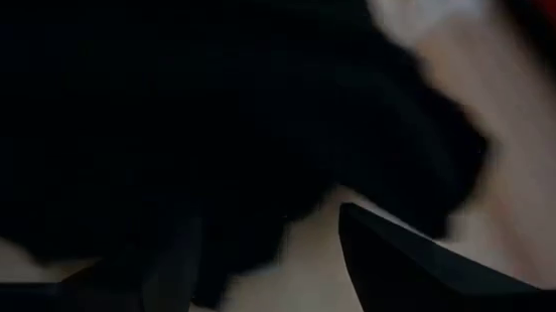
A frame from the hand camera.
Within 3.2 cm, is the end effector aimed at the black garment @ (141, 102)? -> Nope
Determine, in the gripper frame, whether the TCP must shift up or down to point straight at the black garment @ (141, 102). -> The gripper should go up.
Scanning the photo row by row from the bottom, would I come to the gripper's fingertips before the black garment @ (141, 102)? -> Yep.
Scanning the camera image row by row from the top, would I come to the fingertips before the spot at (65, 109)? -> Nope.
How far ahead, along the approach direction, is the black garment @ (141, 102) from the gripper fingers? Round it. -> Roughly 2 in ahead of the tips.
